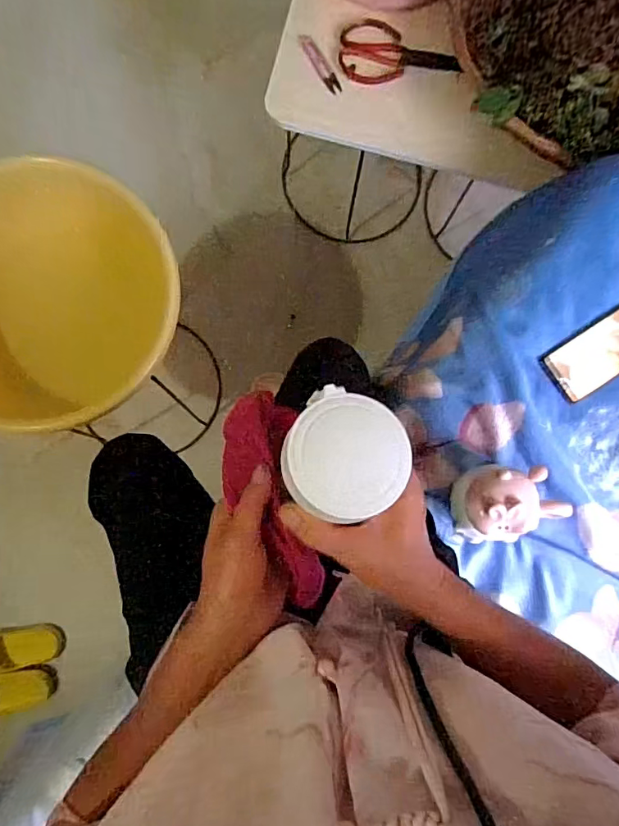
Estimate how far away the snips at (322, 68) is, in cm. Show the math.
Edges: (300, 35), (339, 93)
Actual size ≈ 11.2 cm
Size in the image = √((339 - 300)² + (93 - 35)²) = 70 px
Focal length ≈ 510 px
Depth = focal length × actual size / size in the image = 510 × 11.2 / 70 = 81.6 cm
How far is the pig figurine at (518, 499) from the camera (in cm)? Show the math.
Edges: (448, 506), (572, 506)
Actual size ≈ 15.0 cm
Size in the image = 572 - 448 = 124 px
Depth = focal length × actual size / size in the image = 510 × 15.0 / 124 = 61.7 cm
